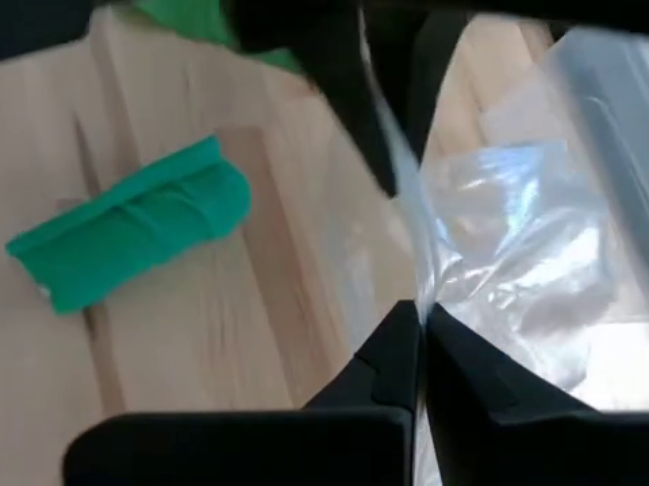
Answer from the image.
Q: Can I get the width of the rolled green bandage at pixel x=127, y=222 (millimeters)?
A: Roughly 41 millimeters.
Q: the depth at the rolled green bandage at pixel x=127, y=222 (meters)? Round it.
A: 0.20 meters, roughly.
